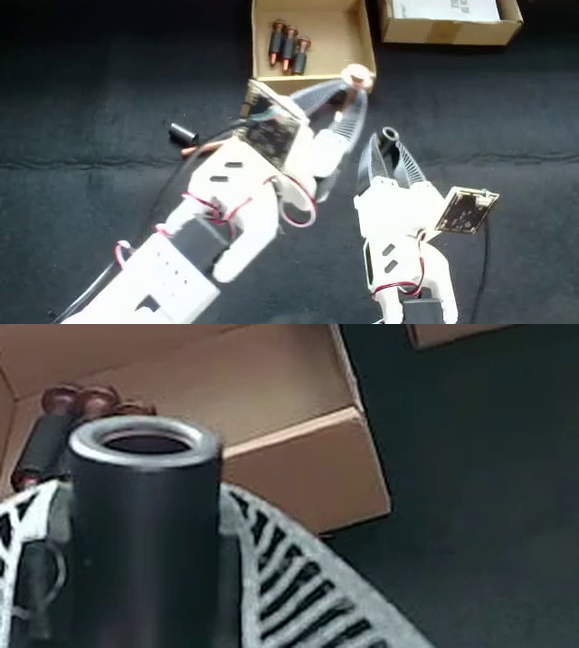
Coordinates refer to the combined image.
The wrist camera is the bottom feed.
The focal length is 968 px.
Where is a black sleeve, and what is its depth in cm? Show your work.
Location: (137, 568)
Endpoints: (71, 573), (217, 576)
Span in pixels = √((217 − 71)² + (576 − 573)²) = 146 px
True span ≈ 1.8 cm
Distance = focal length × true span / span in pixels = 968 × 1.8 / 146 = 11.9 cm
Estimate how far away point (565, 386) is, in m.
0.337
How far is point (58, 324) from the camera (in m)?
0.440
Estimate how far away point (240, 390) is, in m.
0.394
